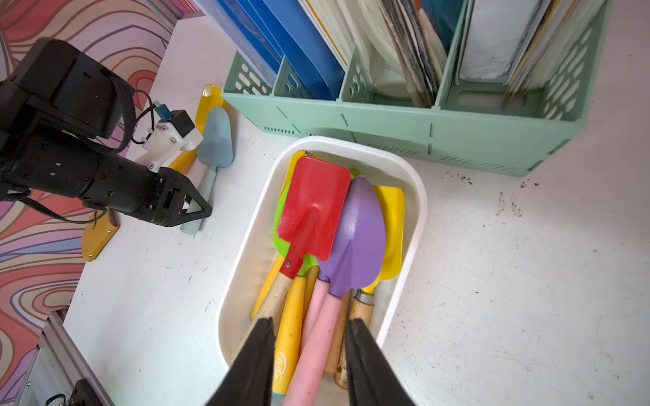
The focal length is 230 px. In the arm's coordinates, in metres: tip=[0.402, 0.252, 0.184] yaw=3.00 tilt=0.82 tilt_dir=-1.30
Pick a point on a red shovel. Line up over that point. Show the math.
Red shovel: at (319, 186)
Where the gripper would land: (374, 297)
Error right in the picture ~ -0.043 m
Error up in the picture ~ 0.102 m
Picture right, in the arm's axes = (cos(yaw), sin(yaw)) = (cos(3.00), sin(3.00)) = (-0.990, 0.141)
Picture up, in the arm's axes = (-sin(yaw), cos(yaw)) = (-0.141, -0.990)
Move = error right * picture right + error up * picture up = -0.043 * (-0.990, 0.141) + 0.102 * (-0.141, -0.990) = (0.028, -0.107) m
New position = tip + move = (0.402, 0.252) + (0.028, -0.107) = (0.430, 0.145) m
Length of the move = sqrt(0.028**2 + (-0.107)**2) = 0.111 m
Lined up to begin with (within 0.02 m)? 0.111 >= 0.02, so no
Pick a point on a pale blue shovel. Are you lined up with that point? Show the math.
Pale blue shovel: at (215, 147)
Where the gripper would land: (374, 297)
Error right in the picture ~ -0.249 m
Error up in the picture ~ 0.209 m
Picture right, in the arm's axes = (cos(yaw), sin(yaw)) = (cos(3.00), sin(3.00)) = (-0.990, 0.141)
Picture up, in the arm's axes = (-sin(yaw), cos(yaw)) = (-0.141, -0.990)
Move = error right * picture right + error up * picture up = -0.249 * (-0.990, 0.141) + 0.209 * (-0.141, -0.990) = (0.217, -0.242) m
New position = tip + move = (0.402, 0.252) + (0.217, -0.242) = (0.619, 0.010) m
Length of the move = sqrt(0.217**2 + (-0.242)**2) = 0.325 m
Lined up (within 0.02 m)? 0.325 >= 0.02, so no
